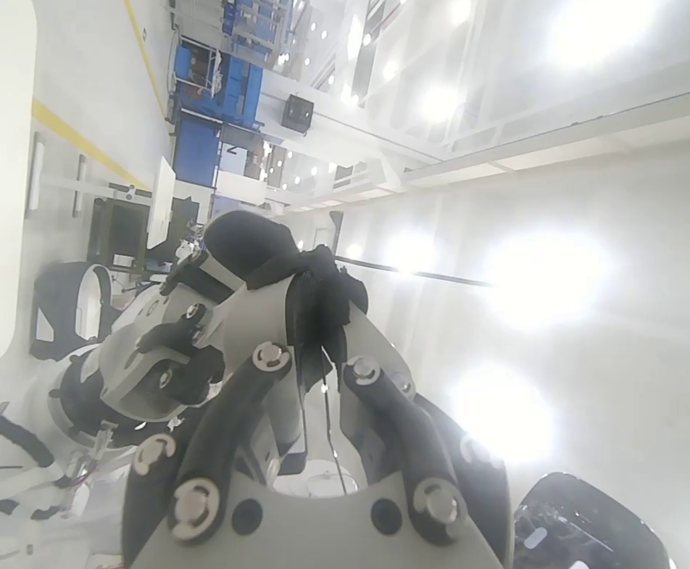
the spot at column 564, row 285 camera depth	429 cm
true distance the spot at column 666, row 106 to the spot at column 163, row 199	494 cm
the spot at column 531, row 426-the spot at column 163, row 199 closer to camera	the spot at column 163, row 199
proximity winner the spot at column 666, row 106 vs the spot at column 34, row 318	the spot at column 34, row 318
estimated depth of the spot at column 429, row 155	596 cm
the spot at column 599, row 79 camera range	407 cm
